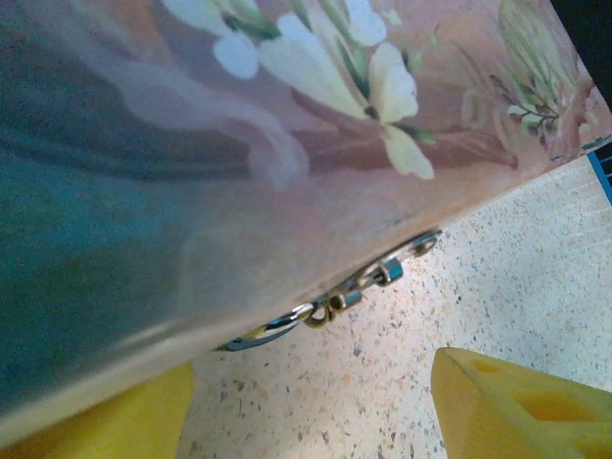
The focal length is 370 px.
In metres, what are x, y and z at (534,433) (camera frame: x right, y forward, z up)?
(0.034, 0.056, -0.031)

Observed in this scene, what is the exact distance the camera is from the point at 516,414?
0.061m

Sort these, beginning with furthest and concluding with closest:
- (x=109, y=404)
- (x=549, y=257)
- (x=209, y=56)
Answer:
(x=549, y=257), (x=109, y=404), (x=209, y=56)

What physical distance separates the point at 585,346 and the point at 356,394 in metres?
0.205

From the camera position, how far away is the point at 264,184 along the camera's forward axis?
0.117 feet

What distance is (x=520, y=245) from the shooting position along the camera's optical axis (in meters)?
0.242

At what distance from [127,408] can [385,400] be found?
10.4 centimetres

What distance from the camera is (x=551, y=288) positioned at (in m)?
0.247

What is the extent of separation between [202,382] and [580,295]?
28.2 cm

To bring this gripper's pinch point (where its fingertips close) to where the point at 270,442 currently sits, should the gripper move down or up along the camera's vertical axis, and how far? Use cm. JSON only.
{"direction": "down", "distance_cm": 3.0}

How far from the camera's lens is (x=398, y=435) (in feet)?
0.455

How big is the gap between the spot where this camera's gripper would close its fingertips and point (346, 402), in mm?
48

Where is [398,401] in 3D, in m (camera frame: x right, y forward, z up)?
(0.036, 0.144, -0.067)

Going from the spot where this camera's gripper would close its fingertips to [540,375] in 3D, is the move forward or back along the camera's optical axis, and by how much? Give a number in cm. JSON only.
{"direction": "back", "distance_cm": 2.0}

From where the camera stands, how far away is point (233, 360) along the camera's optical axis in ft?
0.373

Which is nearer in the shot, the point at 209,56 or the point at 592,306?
the point at 209,56

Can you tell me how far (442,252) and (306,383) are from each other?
10.4 centimetres

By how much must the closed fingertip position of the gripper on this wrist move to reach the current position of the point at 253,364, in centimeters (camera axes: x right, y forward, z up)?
(-1.8, 2.4, -0.8)

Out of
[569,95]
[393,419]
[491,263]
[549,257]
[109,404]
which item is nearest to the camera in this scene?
[109,404]

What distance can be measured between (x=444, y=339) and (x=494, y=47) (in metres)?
0.129

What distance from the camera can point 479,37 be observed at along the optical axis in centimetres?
7.9

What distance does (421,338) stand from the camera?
0.532 ft

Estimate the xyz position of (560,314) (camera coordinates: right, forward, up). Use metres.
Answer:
(0.168, 0.243, -0.056)

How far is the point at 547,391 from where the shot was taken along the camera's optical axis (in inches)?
2.73

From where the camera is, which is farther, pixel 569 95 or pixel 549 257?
pixel 549 257

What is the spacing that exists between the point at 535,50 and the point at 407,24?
0.185 feet

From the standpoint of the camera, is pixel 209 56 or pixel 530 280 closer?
pixel 209 56
